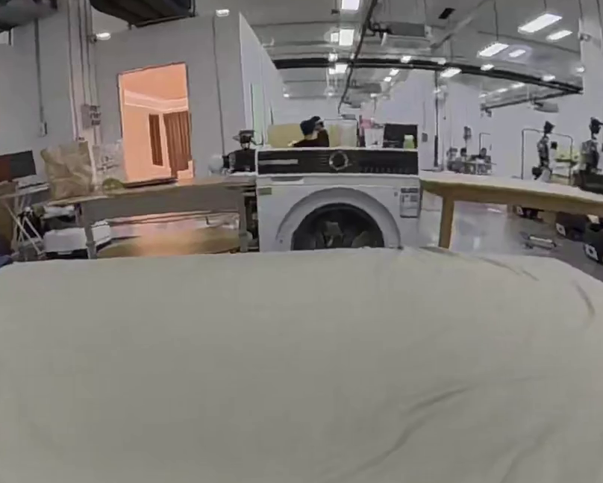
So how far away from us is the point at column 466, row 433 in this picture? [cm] Somewhere near 36.5 centimeters.
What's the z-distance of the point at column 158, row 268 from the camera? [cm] That's 100.5 centimeters.
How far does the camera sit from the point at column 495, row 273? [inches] I'd say 35.8 inches.
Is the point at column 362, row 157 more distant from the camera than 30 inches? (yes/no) yes
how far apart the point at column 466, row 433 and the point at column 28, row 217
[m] Estimated: 4.838 meters.
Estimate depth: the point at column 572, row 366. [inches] Maybe 19.5 inches.
